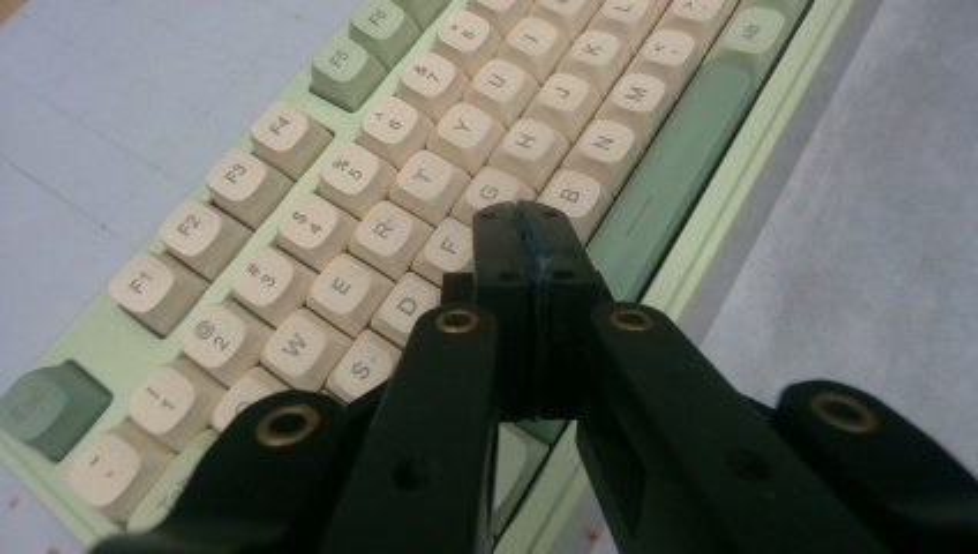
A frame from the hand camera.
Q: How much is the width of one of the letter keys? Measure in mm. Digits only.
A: 18
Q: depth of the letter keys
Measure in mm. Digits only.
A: 140
